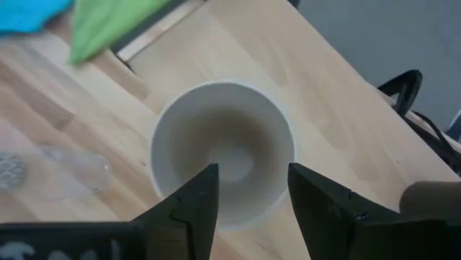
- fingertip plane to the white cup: 6.0 cm
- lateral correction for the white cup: Left
